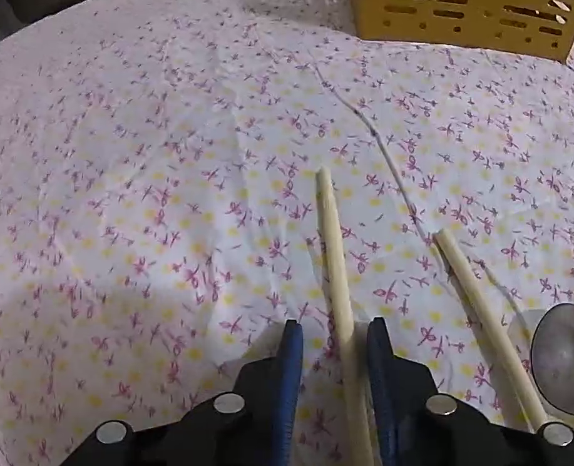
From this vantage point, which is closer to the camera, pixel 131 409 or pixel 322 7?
pixel 131 409

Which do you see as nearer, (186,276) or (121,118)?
(186,276)

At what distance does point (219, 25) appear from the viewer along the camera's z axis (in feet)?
0.765

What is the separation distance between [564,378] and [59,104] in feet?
0.961

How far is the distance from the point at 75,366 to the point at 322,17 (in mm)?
242

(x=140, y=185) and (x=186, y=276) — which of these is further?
(x=140, y=185)

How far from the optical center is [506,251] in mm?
135

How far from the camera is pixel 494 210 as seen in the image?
0.144 meters

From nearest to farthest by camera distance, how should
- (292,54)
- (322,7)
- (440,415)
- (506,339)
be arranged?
1. (440,415)
2. (506,339)
3. (292,54)
4. (322,7)

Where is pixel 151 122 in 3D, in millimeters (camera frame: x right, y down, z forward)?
(-71, -57, 186)

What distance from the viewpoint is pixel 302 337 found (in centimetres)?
11.9

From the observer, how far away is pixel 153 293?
0.454 ft

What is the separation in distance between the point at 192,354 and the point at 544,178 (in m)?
0.169

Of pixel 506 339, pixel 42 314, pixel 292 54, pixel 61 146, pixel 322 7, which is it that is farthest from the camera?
pixel 322 7

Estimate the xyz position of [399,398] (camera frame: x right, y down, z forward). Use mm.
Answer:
(25, 37, 79)

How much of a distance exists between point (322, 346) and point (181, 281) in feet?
0.185

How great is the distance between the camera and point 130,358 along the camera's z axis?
126 millimetres

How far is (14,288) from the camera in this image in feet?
0.473

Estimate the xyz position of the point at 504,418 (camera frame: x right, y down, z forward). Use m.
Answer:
(0.071, 0.063, 0.104)

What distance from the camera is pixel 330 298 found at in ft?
0.433

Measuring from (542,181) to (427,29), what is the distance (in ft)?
0.392

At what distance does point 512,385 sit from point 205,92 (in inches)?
7.66

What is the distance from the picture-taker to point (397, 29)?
206 millimetres
